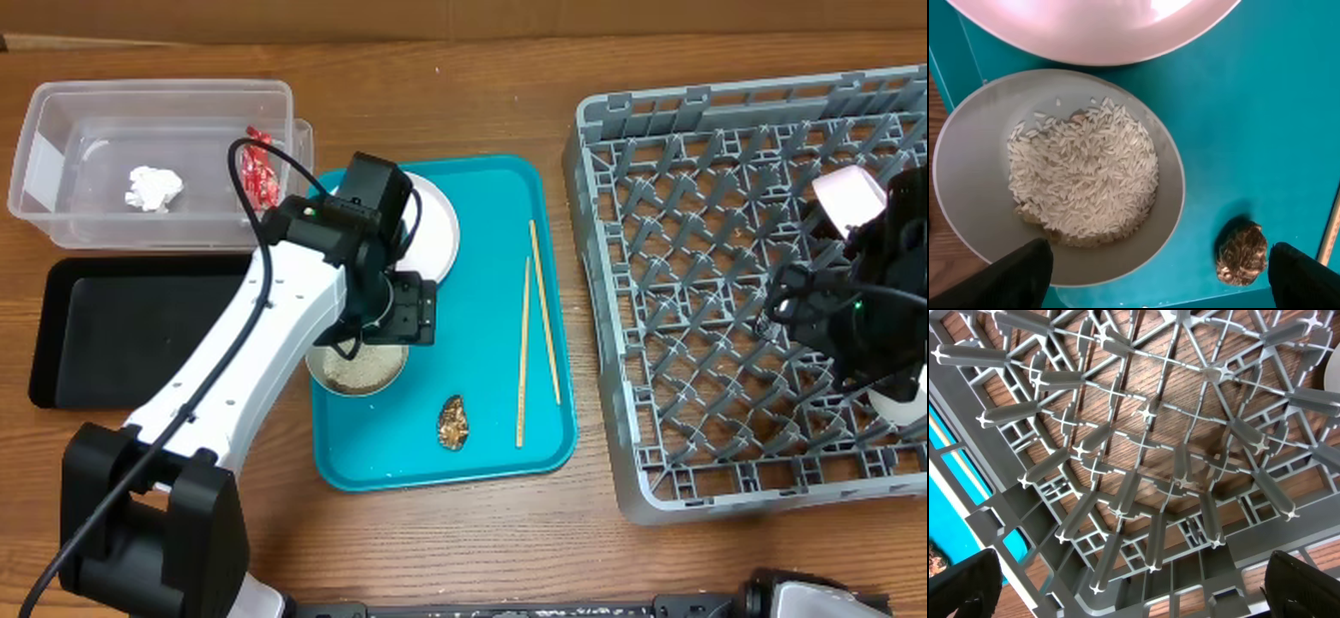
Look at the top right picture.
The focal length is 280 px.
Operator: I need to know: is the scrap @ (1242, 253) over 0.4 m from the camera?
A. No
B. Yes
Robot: A
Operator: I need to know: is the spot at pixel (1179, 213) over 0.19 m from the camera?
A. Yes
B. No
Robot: B
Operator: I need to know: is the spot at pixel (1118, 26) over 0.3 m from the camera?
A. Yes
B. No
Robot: B
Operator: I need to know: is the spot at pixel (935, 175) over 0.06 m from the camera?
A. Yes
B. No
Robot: A
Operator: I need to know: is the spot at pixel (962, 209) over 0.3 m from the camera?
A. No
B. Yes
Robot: A
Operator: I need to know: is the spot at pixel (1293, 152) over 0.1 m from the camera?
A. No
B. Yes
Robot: B
